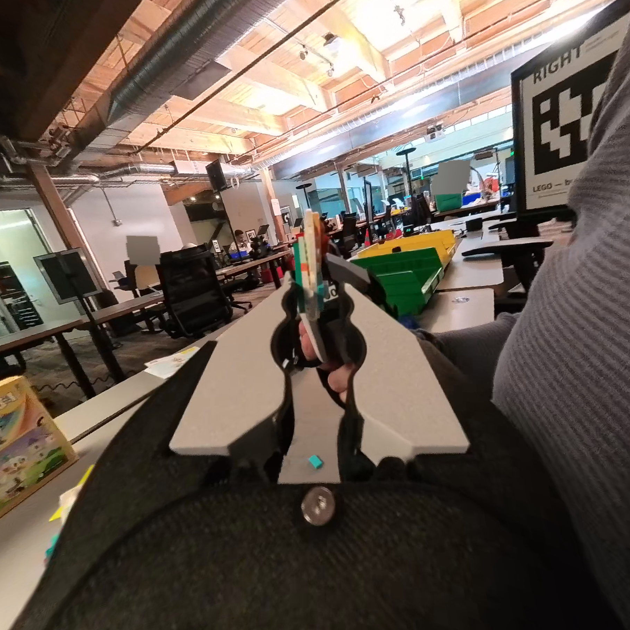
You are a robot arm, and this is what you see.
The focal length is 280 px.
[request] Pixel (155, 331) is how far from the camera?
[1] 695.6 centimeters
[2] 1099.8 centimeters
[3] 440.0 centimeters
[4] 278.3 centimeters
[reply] [3]
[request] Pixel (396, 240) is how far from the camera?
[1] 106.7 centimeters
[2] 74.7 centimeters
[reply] [1]
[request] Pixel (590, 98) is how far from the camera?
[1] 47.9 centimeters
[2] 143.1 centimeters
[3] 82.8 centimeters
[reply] [1]
